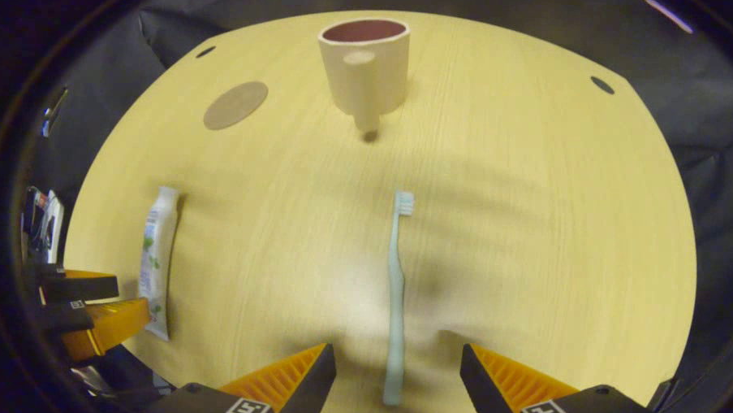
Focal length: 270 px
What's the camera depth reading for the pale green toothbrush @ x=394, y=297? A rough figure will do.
Close to 175 mm.
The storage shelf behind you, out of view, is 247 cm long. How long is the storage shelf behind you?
247 cm.
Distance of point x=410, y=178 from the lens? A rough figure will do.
It's roughly 224 mm from the lens.
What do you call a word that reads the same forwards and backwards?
A word that reads the same in both directions is called a palindrome.
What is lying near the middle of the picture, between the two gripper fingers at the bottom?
It is a pale green toothbrush.
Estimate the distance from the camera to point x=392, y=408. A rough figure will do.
Maybe 140 mm.
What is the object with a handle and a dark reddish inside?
A mug.
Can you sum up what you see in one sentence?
A mug, a toothbrush and a tube that looks like toothpaste lie on a pale wooden table, with black and orange gripper fingers at the edge of the view.
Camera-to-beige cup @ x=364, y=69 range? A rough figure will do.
Maybe 163 mm.
